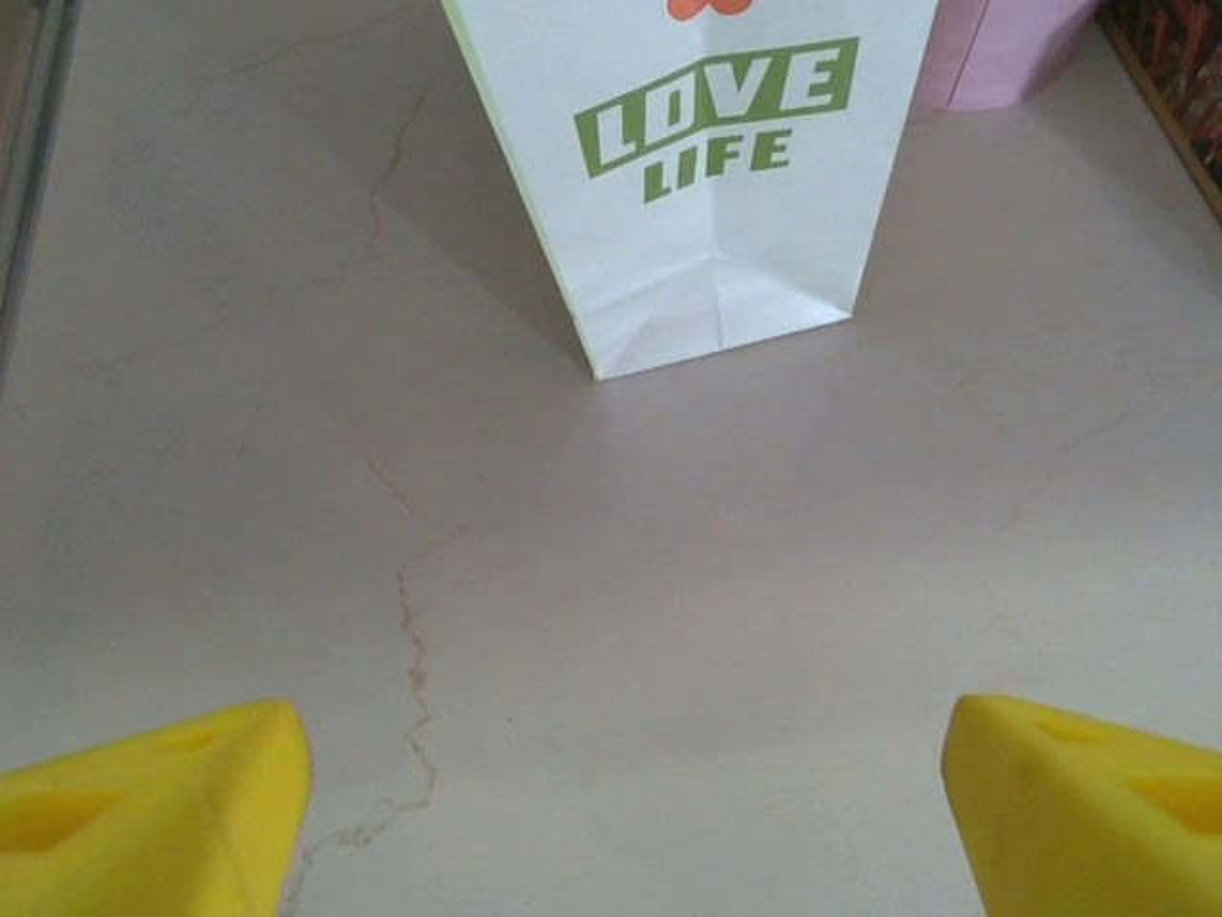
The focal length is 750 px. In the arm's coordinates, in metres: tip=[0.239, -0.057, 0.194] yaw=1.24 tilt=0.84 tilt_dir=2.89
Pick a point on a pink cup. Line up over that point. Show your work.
Pink cup: at (995, 52)
Spot straight below the gripper: (673, 751)
Offset right in the image ≈ 0.145 m
Offset up in the image ≈ 0.267 m
Image right, in the arm's axes = (cos(yaw), sin(yaw)) = (cos(1.24), sin(1.24)) = (0.325, 0.946)
Image up, in the arm's axes = (-sin(yaw), cos(yaw)) = (-0.946, 0.325)
Move = offset right × image right + offset up × image up = 0.145 × (0.325, 0.946) + 0.267 × (-0.946, 0.325) = (-0.205, 0.224) m
Goal = tip + move = (0.239, -0.057) + (-0.205, 0.224) = (0.034, 0.167) m
Length of the move = √((-0.205)² + 0.224²) = 0.304 m
Lined up before moving (within 0.02 m)? 0.304 ≥ 0.02, so no
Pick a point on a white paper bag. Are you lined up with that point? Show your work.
White paper bag: at (697, 144)
Spot straight below the gripper: (673, 751)
Offset right in the image ≈ 0.017 m
Offset up in the image ≈ 0.158 m
Image right, in the arm's axes = (cos(yaw), sin(yaw)) = (cos(1.24), sin(1.24)) = (0.325, 0.946)
Image up, in the arm's axes = (-sin(yaw), cos(yaw)) = (-0.946, 0.325)
Move = offset right × image right + offset up × image up = 0.017 × (0.325, 0.946) + 0.158 × (-0.946, 0.325) = (-0.144, 0.067) m
Goal = tip + move = (0.239, -0.057) + (-0.144, 0.067) = (0.095, 0.010) m
Length of the move = √((-0.144)² + 0.067²) = 0.159 m
Lined up (within 0.02 m)? 0.159 ≥ 0.02, so no
